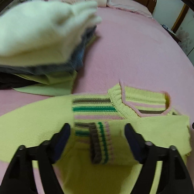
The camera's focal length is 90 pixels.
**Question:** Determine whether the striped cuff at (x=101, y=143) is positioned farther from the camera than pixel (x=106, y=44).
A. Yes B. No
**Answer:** B

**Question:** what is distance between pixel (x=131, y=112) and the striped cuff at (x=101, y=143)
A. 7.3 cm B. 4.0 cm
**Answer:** A

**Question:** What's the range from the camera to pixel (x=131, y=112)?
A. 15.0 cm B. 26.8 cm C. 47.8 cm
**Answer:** A

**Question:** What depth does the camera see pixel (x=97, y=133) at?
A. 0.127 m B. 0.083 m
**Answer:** A

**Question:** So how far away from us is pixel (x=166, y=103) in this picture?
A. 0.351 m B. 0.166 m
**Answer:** B

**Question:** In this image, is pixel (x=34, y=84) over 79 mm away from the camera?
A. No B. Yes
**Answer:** B

